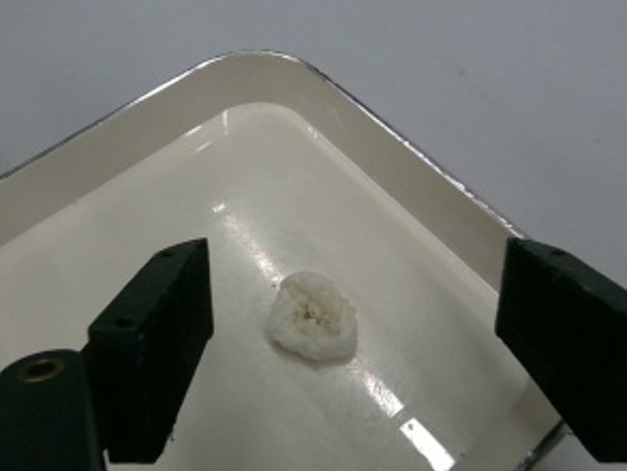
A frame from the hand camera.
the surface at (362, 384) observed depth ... 115 mm.
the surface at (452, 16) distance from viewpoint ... 191 mm.
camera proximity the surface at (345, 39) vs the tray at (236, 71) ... The tray at (236, 71).
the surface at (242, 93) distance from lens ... 168 mm.
